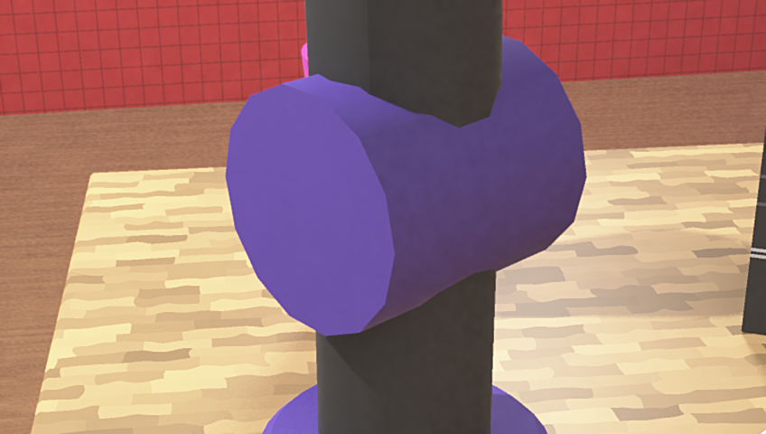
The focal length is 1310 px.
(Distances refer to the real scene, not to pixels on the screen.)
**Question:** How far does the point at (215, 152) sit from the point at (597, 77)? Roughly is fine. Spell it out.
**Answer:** one hundred twenty centimetres

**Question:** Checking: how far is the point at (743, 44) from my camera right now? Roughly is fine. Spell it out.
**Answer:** three hundred eighty-seven centimetres

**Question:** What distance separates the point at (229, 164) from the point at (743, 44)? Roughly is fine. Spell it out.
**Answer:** three hundred seventy centimetres

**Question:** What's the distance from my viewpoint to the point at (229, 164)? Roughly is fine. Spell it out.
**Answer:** thirty-seven centimetres

